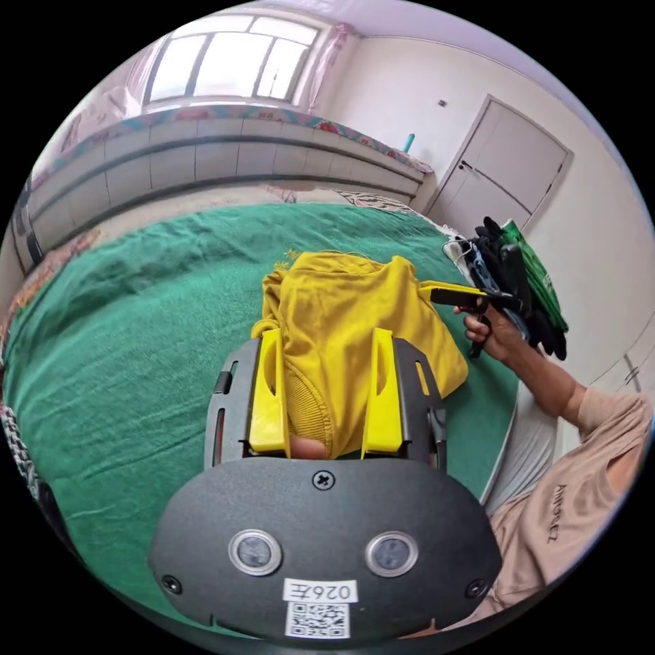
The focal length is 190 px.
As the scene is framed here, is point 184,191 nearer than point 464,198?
Yes

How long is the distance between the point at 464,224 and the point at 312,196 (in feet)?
8.223

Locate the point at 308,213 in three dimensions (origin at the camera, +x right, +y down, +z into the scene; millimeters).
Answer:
(-68, -379, 537)

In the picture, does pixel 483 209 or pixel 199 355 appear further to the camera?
pixel 483 209

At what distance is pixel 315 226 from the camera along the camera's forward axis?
0.510 meters

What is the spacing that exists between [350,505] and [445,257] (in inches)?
38.01

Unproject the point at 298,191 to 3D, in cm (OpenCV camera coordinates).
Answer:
(-14.1, -62.8, 70.9)

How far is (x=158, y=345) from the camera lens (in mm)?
210

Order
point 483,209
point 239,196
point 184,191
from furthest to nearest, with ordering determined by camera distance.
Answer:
point 483,209 > point 184,191 > point 239,196

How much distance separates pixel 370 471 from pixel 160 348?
30.2cm

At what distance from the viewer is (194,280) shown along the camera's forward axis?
300 mm

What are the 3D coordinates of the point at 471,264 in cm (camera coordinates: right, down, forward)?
(63.4, -30.7, 68.9)

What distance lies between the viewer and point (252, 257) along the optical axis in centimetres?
37.4

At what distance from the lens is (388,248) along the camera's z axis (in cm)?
58.2

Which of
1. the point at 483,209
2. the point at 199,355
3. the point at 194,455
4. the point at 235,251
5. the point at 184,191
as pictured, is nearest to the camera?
the point at 194,455

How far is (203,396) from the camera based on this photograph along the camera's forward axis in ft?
0.649

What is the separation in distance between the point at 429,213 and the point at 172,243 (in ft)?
10.240

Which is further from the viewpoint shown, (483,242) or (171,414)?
(483,242)

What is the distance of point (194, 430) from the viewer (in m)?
0.174

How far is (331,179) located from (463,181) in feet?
6.324

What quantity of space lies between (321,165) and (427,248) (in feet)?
4.004

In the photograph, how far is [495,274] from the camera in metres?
0.602

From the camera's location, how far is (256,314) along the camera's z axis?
0.294 meters
